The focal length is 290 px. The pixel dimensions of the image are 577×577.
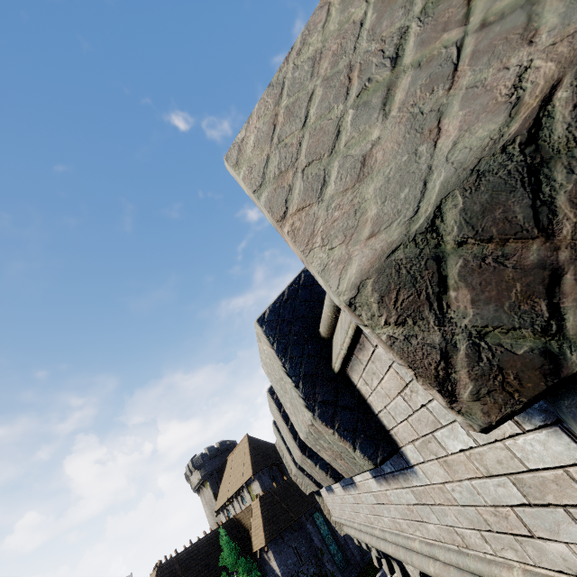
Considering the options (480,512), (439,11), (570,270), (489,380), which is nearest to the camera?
(570,270)

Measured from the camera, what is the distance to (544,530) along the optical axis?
141 centimetres

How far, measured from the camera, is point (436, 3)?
1029 mm

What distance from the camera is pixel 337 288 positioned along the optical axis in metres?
1.11

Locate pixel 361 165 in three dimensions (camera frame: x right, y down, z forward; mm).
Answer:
(283, -480, 1125)

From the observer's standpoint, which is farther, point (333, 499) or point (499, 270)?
point (333, 499)

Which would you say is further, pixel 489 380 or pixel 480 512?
pixel 480 512

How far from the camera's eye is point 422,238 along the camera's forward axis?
3.20 ft

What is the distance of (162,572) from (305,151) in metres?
33.8

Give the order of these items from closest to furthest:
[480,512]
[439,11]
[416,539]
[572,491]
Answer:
[439,11]
[572,491]
[480,512]
[416,539]

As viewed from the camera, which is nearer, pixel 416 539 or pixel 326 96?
pixel 326 96

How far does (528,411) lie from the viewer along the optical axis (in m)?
1.21

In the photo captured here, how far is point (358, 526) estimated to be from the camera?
5.36 metres

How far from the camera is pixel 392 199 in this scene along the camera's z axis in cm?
103

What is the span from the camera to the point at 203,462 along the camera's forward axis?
4738cm

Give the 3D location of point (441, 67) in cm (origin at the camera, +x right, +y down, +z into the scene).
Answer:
(52, -76, 99)

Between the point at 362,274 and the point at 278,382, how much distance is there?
273cm

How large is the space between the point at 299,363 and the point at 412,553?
3.22 m

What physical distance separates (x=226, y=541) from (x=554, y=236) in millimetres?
26325

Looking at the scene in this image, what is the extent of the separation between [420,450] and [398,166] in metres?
2.09

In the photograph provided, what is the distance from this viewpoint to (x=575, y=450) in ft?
3.59

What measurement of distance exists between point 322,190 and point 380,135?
294 millimetres

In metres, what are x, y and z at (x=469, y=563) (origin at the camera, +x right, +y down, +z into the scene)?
(1.32, 2.01, 2.11)
